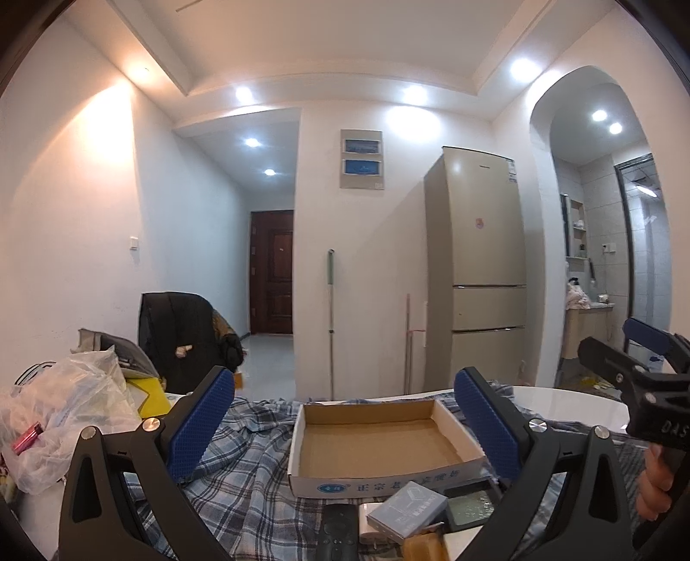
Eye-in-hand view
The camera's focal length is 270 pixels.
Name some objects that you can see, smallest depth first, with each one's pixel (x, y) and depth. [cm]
open cardboard box: [368, 450], 34.3 cm
yellow bag: [157, 403], 35.7 cm
black office chair: [177, 331], 126.7 cm
beige refrigerator: [476, 310], 134.4 cm
brown wooden door: [271, 237], 440.4 cm

